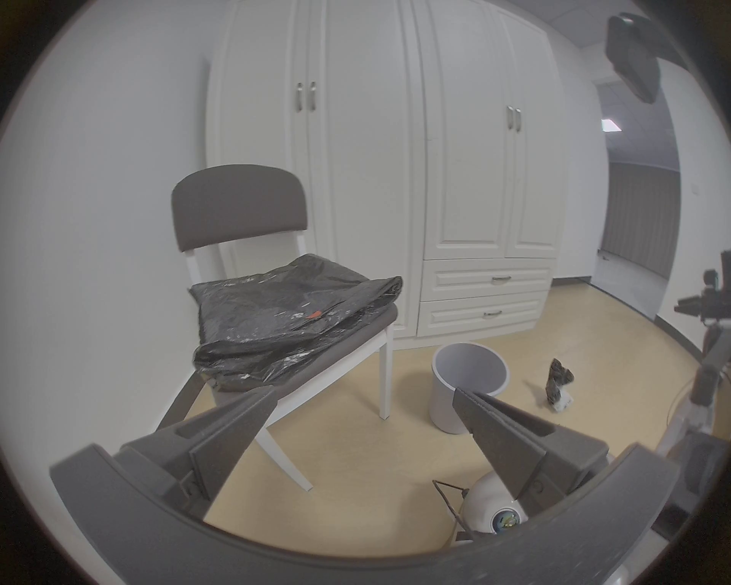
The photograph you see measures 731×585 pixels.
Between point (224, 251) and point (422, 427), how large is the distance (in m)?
0.96

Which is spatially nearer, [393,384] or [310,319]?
[310,319]

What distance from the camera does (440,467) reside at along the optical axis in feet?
1.41

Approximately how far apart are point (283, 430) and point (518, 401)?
86.9 centimetres

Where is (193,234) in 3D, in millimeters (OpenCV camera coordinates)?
(-412, -139, 371)

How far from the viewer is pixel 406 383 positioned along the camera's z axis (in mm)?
746

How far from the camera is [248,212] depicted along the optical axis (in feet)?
1.51

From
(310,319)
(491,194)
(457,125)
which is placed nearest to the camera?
(310,319)

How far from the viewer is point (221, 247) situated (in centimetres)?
65.2

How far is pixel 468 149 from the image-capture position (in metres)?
0.57

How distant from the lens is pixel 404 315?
84.2cm

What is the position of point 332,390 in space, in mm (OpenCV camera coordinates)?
(-126, 387, 726)

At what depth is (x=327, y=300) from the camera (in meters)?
0.39

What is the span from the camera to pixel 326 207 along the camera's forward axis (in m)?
0.64

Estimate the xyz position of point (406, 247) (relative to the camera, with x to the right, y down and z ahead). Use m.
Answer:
(0.153, -0.169, 0.718)

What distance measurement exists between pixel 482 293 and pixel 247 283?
0.92m

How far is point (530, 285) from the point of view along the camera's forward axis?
82.9 centimetres

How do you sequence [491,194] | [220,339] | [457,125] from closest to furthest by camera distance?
[220,339] < [457,125] < [491,194]

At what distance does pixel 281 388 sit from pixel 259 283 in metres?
0.32

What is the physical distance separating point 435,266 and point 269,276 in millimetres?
601

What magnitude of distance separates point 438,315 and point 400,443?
545 mm

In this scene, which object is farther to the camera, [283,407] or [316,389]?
[316,389]

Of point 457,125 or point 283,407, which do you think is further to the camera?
point 457,125
